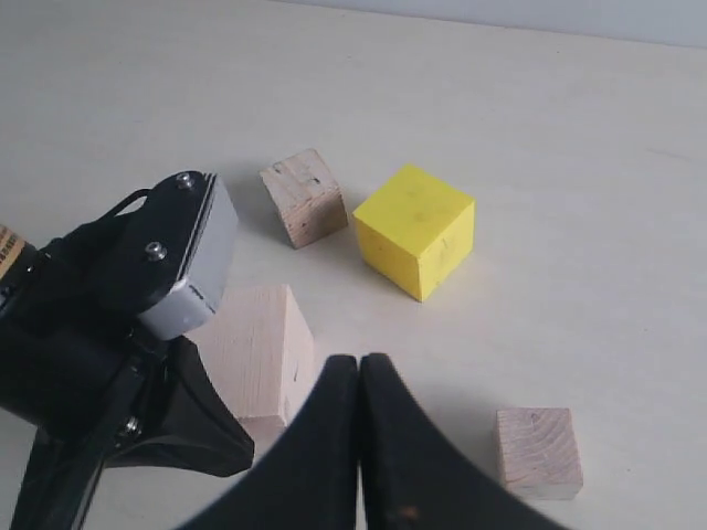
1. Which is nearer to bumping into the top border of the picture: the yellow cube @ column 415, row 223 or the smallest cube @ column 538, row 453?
the yellow cube
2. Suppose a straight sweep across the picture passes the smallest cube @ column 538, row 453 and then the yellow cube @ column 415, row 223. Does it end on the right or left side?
left
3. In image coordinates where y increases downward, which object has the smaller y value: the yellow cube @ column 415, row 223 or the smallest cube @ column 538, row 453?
the yellow cube
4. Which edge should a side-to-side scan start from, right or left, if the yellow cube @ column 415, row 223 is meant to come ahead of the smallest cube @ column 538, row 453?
left
